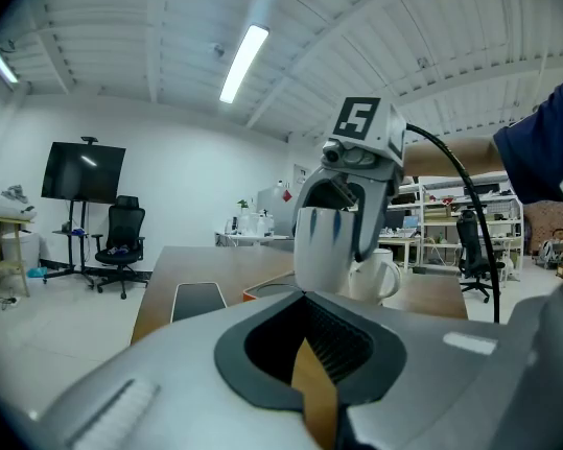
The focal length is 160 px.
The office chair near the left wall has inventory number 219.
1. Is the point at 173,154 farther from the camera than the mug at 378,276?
Yes
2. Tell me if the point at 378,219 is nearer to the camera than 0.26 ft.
No
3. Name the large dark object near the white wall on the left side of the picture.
It is a flat-screen display on a wheeled stand.
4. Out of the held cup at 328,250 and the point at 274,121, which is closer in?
the held cup at 328,250
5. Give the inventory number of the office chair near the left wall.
The chair's inventory number is 219.
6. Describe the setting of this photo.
It is an indoor lab or workshop with white walls, desks and shelves.
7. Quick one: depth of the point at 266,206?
8.3 ft or so.
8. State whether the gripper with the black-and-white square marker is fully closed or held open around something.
It is held partly open around a white cup.
